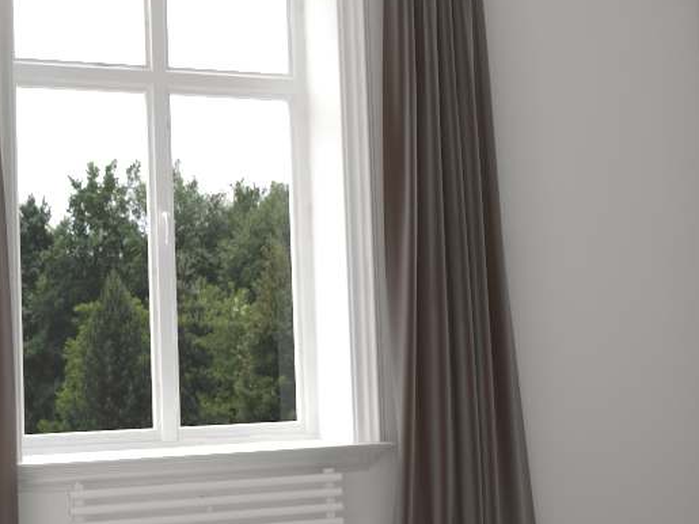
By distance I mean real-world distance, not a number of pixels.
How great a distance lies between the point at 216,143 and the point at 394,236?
749 millimetres

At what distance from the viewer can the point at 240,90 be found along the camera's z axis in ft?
14.2

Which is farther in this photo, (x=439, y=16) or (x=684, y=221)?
(x=684, y=221)

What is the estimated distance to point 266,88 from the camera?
4.35 meters

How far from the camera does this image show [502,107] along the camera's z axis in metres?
4.39

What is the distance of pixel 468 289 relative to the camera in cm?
406

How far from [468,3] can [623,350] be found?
1.39 metres

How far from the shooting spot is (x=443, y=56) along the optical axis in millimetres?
4188

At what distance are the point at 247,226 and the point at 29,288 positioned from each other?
2.68ft

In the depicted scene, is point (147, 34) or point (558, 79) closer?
point (147, 34)

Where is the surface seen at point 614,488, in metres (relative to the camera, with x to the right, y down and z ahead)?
(0.96, 0.82, 4.44)

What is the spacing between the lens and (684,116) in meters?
4.74

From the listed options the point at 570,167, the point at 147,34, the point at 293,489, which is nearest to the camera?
the point at 293,489

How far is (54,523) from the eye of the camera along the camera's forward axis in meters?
3.56

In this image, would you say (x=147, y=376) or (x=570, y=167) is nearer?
(x=147, y=376)

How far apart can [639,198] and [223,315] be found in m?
1.63

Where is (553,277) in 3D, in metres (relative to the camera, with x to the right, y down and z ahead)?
(0.73, 0.06, 4.41)

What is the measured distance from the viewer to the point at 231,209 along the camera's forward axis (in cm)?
429

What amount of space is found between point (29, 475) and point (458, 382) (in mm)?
1451

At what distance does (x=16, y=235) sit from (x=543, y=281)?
6.17 ft

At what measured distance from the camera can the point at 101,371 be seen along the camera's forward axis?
403 centimetres

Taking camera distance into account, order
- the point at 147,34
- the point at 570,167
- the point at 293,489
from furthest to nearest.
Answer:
the point at 570,167, the point at 147,34, the point at 293,489

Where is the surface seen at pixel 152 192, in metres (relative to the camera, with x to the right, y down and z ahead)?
(-0.68, -0.24, 4.15)
